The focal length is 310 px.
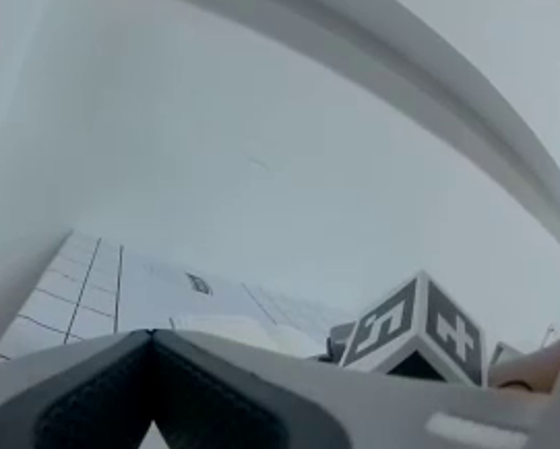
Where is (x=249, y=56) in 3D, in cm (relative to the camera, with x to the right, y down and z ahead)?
(-5.2, -38.8, 67.5)

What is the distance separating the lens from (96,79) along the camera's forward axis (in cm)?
52.7

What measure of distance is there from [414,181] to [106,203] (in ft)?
2.905

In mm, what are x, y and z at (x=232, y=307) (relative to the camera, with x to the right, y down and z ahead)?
(-84, 158, 593)

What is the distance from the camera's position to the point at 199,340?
0.101 metres

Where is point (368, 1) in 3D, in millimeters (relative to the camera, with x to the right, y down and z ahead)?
(247, -510, 670)

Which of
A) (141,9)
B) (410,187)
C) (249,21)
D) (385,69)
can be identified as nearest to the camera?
(141,9)

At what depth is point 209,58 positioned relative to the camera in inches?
24.94

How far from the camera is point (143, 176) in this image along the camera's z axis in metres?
0.623

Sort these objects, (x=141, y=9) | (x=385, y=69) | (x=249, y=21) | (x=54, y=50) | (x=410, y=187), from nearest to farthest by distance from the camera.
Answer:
(x=54, y=50) → (x=141, y=9) → (x=249, y=21) → (x=385, y=69) → (x=410, y=187)

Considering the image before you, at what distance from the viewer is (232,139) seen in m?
0.700

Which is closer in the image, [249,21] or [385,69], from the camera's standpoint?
[249,21]

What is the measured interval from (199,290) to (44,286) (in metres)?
0.308

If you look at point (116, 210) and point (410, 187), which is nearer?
point (116, 210)

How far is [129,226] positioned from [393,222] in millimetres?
760

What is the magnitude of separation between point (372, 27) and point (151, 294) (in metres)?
0.844

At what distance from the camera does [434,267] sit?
3.761 ft

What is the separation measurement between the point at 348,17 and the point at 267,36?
9.62 inches

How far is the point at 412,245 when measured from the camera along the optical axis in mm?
1057

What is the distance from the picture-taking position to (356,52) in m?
0.812

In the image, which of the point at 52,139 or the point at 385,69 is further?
the point at 385,69

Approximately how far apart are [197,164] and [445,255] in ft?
3.104

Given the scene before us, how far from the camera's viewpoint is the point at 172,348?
95mm
